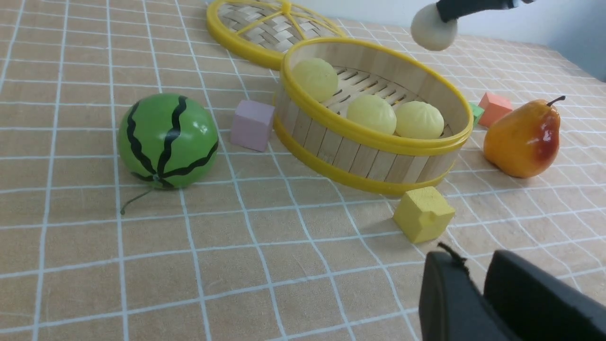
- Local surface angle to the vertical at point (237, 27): 77°
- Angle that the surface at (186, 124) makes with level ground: 28°
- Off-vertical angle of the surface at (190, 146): 35°
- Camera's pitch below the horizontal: 38°
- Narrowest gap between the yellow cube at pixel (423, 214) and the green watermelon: 16.6 centimeters
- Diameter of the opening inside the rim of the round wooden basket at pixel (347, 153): 20.7 centimeters
